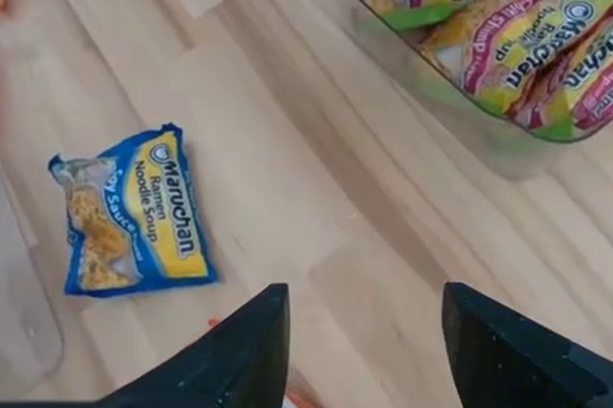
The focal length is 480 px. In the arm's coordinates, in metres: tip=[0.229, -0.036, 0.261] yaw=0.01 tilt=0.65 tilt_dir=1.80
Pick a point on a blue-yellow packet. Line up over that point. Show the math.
Blue-yellow packet: pixel (129, 226)
Spot straight below the gripper: (397, 337)
Gap right in the picture: about -0.205 m
Gap up in the picture: about 0.083 m
Picture right, in the arm's axes = (cos(yaw), sin(yaw)) = (cos(0.01), sin(0.01)) = (1.000, 0.010)
Picture up, in the arm's axes = (-sin(yaw), cos(yaw)) = (-0.010, 1.000)
Move = gap right * picture right + gap up * picture up = -0.205 * (1.000, 0.010) + 0.083 * (-0.010, 1.000) = (-0.206, 0.081) m
Goal = tip + move = (0.229, -0.036) + (-0.206, 0.081) = (0.023, 0.045) m
Length of the move = sqrt((-0.206)^2 + 0.081^2) = 0.221 m
Lined up before the move (within 0.02 m)? 0.221 >= 0.02, so no
